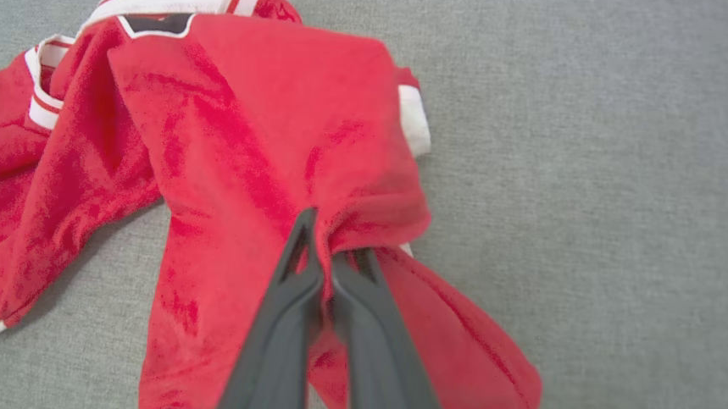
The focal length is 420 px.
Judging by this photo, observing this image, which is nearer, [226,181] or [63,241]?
[226,181]

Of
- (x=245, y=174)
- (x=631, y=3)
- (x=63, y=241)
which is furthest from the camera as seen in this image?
(x=631, y=3)

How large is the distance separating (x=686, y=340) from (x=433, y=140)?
5.50 inches

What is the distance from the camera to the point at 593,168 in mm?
209

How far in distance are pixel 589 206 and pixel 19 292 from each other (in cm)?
26.6

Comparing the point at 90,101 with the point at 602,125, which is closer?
the point at 90,101

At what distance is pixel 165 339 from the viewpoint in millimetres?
171

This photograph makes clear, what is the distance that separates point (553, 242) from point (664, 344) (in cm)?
6.1

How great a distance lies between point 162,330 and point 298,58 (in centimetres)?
12.8

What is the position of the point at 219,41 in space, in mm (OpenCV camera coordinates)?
(-54, -61, 146)

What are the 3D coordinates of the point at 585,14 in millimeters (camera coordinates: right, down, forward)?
(123, -107, 239)

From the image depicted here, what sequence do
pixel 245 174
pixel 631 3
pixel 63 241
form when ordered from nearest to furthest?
pixel 245 174
pixel 63 241
pixel 631 3

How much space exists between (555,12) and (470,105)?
82mm

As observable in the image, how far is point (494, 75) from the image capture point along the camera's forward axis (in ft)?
0.728

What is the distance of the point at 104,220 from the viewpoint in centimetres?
18.6

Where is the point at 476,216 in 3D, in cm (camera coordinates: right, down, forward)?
(5.2, 0.5, 19.8)

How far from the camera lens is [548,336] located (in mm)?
186

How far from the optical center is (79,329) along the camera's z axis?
0.598 feet

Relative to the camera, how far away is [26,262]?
0.169m

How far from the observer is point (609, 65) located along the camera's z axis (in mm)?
228

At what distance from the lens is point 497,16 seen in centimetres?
23.6

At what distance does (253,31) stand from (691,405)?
0.758ft

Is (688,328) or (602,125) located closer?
(688,328)
